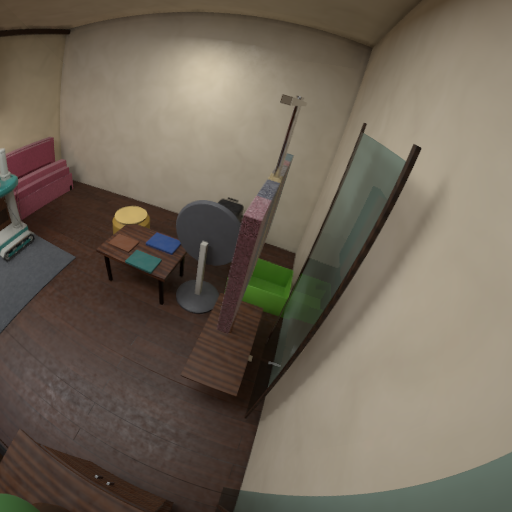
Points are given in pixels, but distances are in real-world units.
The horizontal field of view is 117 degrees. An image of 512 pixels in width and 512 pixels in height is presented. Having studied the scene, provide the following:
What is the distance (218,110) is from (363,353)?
292.8 centimetres

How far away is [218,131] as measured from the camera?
277.8 centimetres

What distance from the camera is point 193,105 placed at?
2.64 m

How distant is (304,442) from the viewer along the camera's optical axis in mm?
746

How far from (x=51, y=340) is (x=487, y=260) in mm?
2640

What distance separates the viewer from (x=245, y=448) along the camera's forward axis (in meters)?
1.43

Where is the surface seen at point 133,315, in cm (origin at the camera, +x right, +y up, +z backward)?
(-113.4, -55.1, -208.3)

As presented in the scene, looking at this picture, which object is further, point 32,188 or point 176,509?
point 32,188

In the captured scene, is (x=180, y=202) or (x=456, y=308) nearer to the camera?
(x=456, y=308)

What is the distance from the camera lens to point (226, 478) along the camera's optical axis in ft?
4.00

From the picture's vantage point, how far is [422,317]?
45.3 cm

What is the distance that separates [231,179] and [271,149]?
26.00 inches

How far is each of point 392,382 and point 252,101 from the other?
2.91 m

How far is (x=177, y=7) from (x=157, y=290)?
10.653 feet

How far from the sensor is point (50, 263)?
2.17m

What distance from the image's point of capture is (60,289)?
2002 mm

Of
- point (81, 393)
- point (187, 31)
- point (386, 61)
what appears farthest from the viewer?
point (187, 31)

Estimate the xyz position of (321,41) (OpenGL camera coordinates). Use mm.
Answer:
(699, 2290, -1913)

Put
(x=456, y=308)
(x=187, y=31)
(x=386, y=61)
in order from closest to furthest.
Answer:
1. (x=456, y=308)
2. (x=386, y=61)
3. (x=187, y=31)

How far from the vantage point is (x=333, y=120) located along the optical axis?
7.907ft

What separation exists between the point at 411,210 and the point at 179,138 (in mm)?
3051

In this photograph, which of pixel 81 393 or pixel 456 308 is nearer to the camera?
pixel 456 308

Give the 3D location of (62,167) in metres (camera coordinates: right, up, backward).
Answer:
(-3.258, 1.490, -3.143)
